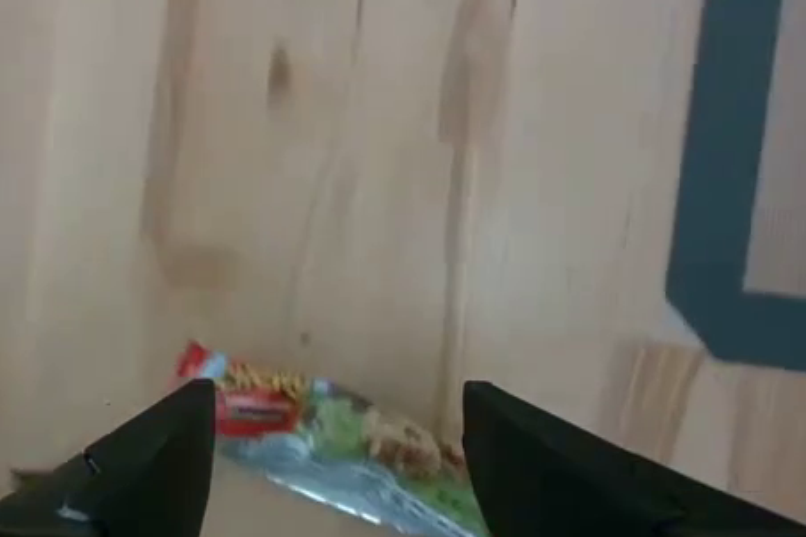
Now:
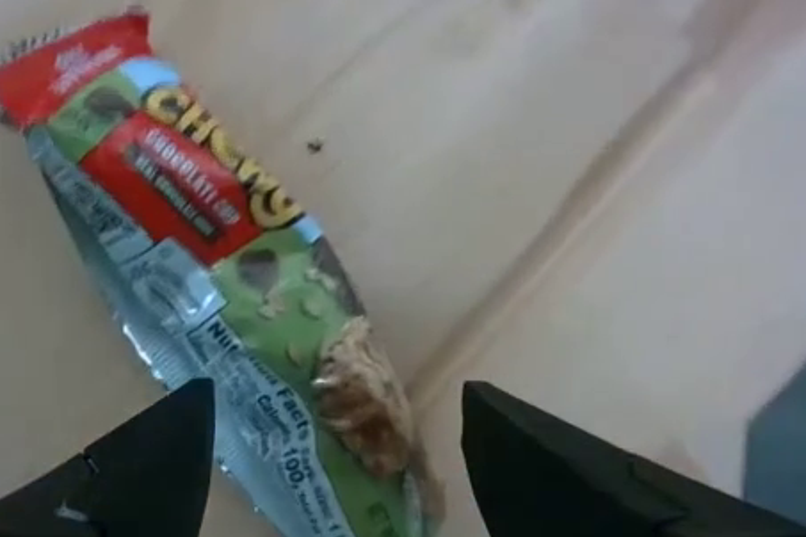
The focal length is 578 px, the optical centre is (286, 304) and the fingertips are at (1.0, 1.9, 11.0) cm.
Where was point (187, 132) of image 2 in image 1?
[242, 386]
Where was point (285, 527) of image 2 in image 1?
[419, 531]
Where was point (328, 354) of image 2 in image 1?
[367, 437]
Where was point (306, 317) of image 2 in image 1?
[347, 425]
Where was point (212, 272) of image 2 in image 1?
[294, 433]
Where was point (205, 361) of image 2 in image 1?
[324, 474]
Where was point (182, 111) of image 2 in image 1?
[233, 378]
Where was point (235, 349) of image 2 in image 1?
[329, 461]
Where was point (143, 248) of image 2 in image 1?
[257, 444]
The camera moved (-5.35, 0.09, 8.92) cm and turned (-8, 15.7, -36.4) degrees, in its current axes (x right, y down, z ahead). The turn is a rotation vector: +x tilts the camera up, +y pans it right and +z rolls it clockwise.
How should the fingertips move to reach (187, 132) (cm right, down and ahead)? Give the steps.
Same point in image 1: (242, 386)
Lens distortion: small
Corrected for the turn = (242, 386) rotated by (8, -15.7, 36.4) degrees = (68, 217)
Shift in x = 68 - 187 = -119 px
Pixels from centre = 68 - 286 = -218 px
Depth = (focal length × move right - pixels from centre × move ahead) / shift = (578 × (-5.35) - (-218) × 8.92) / (-119) = (-3092.3 - (-1944.56)) / (-119) = -1147.74 / (-119) = 9.6 cm
Right of the camera = (x - centre x) × depth / focal length = (187 - 286) × 9.6 / 578 = -1.6 cm
Down from the camera = (y - centre y) × depth / focal length = (132 - 304) × 9.6 / 578 = -2.9 cm
From the fingertips = (right, down, depth) - fingertips = (-1.6, -2.9, 9.6) - (1.0, 1.9, 11.0) = (-2.6, -4.8, -1.4) cm
Would closing now pinch that exact spot? no
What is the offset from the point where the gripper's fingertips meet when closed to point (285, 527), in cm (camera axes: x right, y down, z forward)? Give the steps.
Same point in image 1: (419, 531)
Lens distortion: small
Corrected for the turn = (419, 531) rotated by (8, -15.7, 36.4) degrees = (137, 433)
Shift in x = 137 - 285 = -148 px
Pixels from centre = 137 - 286 = -149 px
Depth = (focal length × move right - pixels from centre × move ahead) / shift = (578 × (-5.35) - (-149) × 8.92) / (-148) = (-3092.3 - (-1329.08)) / (-148) = -1763.22 / (-148) = 11.9 cm
Right of the camera = (x - centre x) × depth / focal length = (285 - 286) × 11.9 / 578 = 0.0 cm
Down from the camera = (y - centre y) × depth / focal length = (527 - 304) × 11.9 / 578 = 4.6 cm
From the fingertips = (right, down, depth) - fingertips = (0.0, 4.6, 11.9) - (1.0, 1.9, 11.0) = (-1.0, 2.7, 0.9) cm
Would closing now pinch that exact spot? no
